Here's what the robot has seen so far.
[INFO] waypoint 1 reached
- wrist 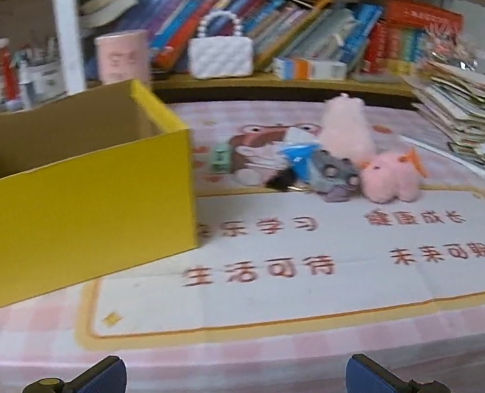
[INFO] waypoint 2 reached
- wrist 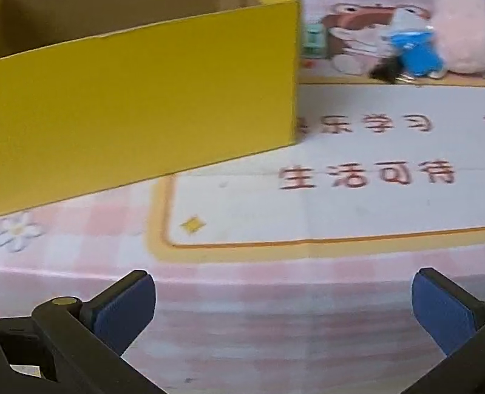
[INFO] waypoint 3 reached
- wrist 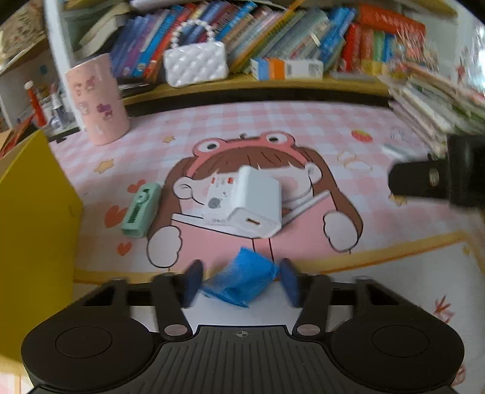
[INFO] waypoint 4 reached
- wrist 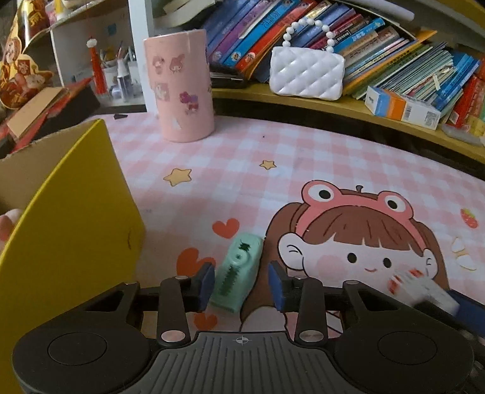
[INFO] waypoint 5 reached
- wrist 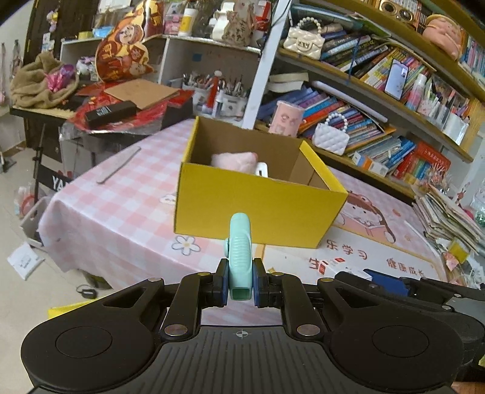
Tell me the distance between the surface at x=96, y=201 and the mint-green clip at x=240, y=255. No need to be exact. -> 315 millimeters
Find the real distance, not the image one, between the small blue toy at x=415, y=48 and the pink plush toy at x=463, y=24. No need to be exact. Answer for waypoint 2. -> 60 millimeters
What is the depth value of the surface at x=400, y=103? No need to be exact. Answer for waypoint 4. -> 317 millimeters
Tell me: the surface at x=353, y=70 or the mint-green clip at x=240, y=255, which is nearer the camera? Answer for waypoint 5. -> The mint-green clip at x=240, y=255
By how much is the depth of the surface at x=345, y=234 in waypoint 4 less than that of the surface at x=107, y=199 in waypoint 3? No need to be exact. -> 38 millimeters
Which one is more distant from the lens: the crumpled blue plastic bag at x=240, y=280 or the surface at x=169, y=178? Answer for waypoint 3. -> The surface at x=169, y=178
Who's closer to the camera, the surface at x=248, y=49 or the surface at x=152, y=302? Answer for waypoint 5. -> The surface at x=152, y=302
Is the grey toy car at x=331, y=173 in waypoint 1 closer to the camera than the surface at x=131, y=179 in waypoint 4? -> No
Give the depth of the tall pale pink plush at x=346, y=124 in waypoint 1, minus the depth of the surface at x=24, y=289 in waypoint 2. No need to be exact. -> 173 millimeters
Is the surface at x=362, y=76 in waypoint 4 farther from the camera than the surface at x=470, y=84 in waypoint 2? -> No
